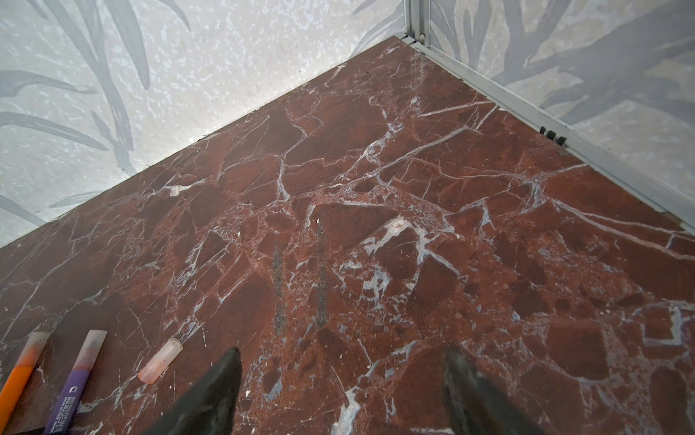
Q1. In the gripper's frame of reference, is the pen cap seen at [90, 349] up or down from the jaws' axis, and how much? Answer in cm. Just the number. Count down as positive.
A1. 14.6

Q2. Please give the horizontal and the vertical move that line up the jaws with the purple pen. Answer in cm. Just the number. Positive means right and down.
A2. (-26.0, 16.9)

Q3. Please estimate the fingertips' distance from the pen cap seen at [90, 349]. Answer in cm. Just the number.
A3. 32.3

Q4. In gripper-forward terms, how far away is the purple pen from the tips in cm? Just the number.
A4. 7.5

